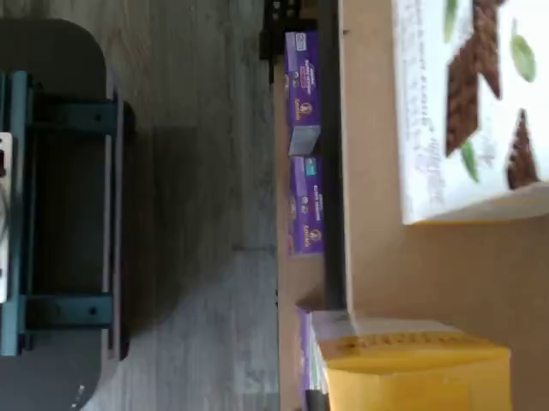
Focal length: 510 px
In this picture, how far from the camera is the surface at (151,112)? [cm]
102.0cm
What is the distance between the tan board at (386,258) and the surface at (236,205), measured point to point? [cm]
75.3cm
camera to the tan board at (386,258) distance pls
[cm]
26.9cm
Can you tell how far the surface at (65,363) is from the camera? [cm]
63.0cm
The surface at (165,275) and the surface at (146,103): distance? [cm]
34.1cm
